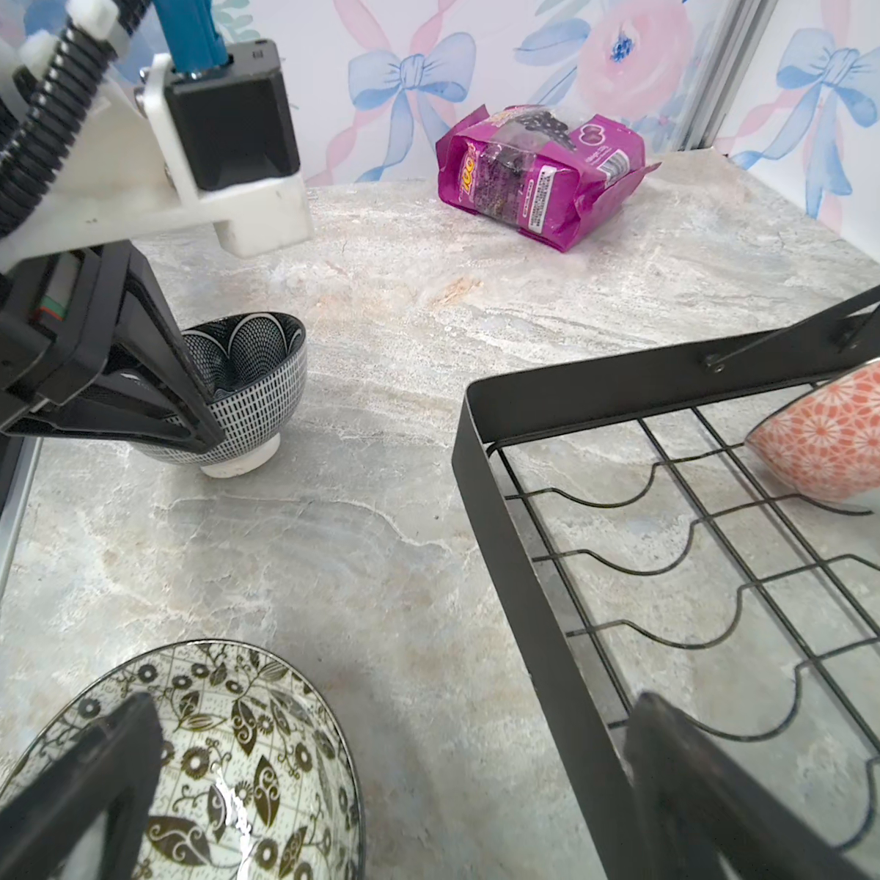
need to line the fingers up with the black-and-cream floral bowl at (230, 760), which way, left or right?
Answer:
left
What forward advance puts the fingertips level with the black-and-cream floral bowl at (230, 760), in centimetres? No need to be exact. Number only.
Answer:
7
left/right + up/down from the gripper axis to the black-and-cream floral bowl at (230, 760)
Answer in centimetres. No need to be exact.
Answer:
left 7 / down 12
